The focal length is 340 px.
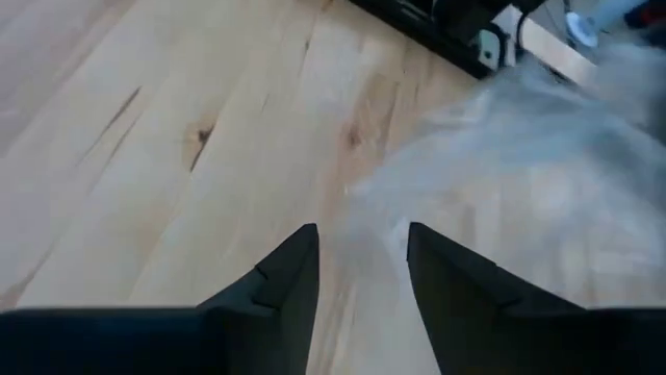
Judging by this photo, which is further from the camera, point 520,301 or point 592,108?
point 592,108

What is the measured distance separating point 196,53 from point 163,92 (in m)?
0.042

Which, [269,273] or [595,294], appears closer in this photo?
[269,273]

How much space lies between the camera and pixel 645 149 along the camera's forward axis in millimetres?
458

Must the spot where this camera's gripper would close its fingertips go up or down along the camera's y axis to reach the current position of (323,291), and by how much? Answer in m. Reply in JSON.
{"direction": "down", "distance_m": 0.051}

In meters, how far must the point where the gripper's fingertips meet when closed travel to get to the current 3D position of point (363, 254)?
0.140

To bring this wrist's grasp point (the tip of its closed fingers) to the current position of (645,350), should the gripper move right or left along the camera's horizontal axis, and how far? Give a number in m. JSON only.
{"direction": "right", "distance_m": 0.022}

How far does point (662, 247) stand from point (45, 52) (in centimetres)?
64.1

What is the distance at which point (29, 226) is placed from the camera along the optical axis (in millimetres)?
172

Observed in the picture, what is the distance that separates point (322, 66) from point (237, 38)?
73 millimetres

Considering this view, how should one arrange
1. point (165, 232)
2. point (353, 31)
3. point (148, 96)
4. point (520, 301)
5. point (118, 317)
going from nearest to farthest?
point (118, 317) < point (520, 301) < point (165, 232) < point (148, 96) < point (353, 31)

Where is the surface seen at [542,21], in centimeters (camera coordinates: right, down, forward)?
(130.6, -101.6, 207.6)

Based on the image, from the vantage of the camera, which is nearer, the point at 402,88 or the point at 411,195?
the point at 411,195

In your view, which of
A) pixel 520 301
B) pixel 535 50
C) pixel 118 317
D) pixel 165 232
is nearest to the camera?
pixel 118 317

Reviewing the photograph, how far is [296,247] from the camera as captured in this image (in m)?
0.085

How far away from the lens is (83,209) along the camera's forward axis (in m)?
0.185

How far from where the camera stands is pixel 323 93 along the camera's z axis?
0.285 meters

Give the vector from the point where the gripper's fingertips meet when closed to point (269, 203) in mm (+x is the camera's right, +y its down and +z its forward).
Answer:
(-54, -6, 121)

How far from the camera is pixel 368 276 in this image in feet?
0.790

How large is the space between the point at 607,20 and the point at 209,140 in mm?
2839

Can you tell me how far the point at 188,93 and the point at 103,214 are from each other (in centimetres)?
9.7

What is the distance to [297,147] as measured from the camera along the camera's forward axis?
25.5cm

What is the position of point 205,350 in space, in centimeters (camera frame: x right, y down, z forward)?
(-1.3, 1.7, 3.5)

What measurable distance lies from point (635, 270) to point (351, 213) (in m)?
0.357

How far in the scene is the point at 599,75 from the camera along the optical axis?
516mm

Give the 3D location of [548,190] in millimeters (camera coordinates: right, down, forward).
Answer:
(235, 5, 364)

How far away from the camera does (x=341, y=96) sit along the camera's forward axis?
0.292m
